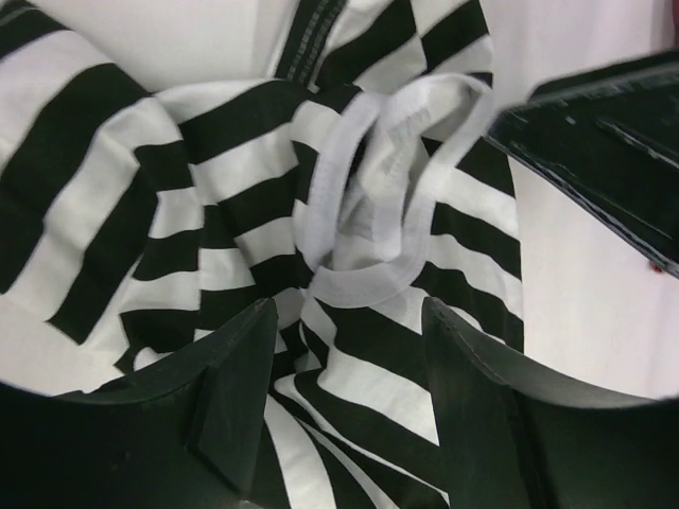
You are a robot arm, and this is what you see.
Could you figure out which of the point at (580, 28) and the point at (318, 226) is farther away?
the point at (580, 28)
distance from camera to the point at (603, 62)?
~28.4 cm
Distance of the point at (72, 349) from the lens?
~18.5 cm
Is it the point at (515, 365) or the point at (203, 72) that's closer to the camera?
the point at (515, 365)
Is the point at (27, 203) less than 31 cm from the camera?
yes
